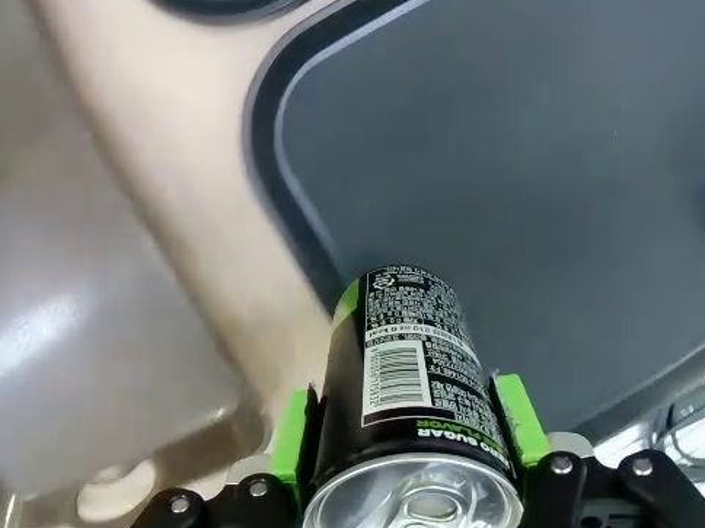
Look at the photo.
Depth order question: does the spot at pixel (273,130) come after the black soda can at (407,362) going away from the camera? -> Yes.
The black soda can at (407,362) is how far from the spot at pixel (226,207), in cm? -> About 14.4cm.
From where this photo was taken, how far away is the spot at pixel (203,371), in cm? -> About 27.7cm.
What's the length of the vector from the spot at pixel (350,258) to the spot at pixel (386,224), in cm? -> About 2.4cm.
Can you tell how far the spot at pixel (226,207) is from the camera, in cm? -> About 25.2cm.
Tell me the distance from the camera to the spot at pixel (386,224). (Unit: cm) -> About 24.9cm.
